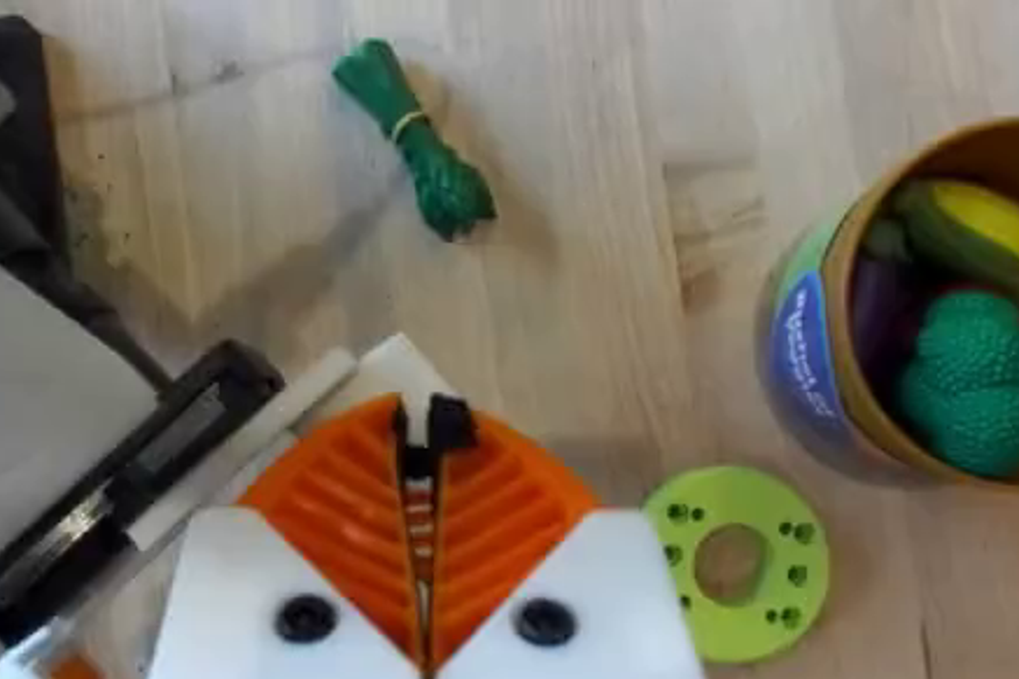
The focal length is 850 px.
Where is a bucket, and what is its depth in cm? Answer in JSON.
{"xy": [957, 306], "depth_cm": 32.5}
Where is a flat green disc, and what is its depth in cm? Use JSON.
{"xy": [735, 556], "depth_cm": 40.3}
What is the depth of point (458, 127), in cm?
41.8
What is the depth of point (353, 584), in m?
0.150
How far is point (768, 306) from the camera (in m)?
0.415
